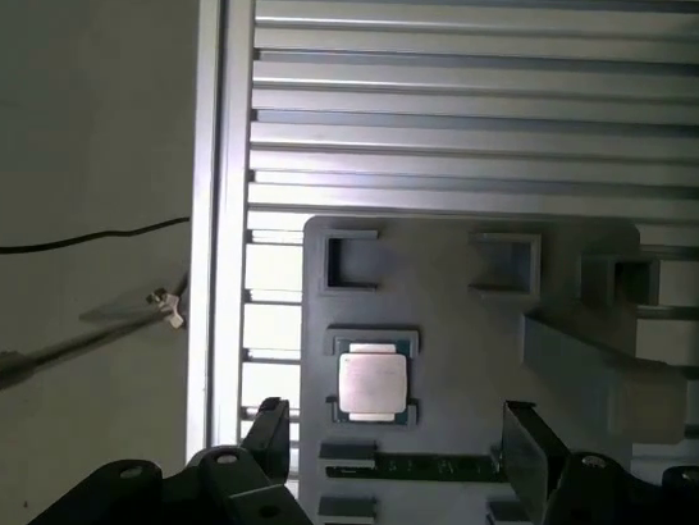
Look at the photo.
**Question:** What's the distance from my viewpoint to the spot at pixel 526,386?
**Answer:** ~32.7cm

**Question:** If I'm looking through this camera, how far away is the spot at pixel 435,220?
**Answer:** ~32.5cm

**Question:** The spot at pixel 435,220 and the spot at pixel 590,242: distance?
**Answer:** ~10.1cm

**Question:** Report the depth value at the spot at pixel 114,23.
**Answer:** ~115.1cm

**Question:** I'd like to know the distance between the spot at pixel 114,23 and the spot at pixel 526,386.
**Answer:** ~122.4cm

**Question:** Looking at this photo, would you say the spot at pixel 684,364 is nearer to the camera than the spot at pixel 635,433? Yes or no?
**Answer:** no

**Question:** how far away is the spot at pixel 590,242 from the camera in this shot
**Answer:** ~32.3cm

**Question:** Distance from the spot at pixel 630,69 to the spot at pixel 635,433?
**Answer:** ~24.3cm

